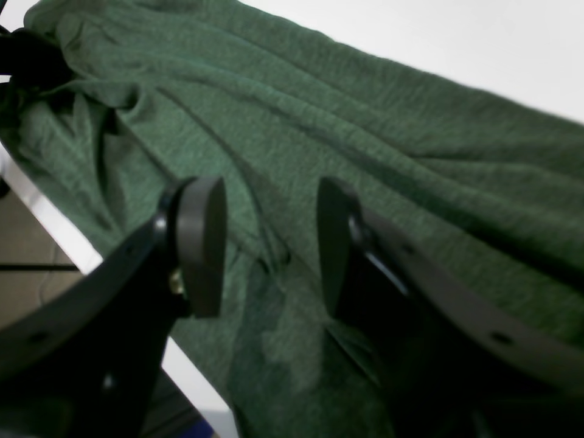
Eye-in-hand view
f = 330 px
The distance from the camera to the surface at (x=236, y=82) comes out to 8.3 inches.
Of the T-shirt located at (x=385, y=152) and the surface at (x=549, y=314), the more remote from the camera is the T-shirt located at (x=385, y=152).
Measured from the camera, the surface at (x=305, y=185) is 7.3 inches away.
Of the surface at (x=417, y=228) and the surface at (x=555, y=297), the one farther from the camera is the surface at (x=417, y=228).
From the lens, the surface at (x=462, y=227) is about 5.8 inches away.
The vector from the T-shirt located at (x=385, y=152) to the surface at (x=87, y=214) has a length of 8.9 inches.
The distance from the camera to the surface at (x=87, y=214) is 10.1 inches.
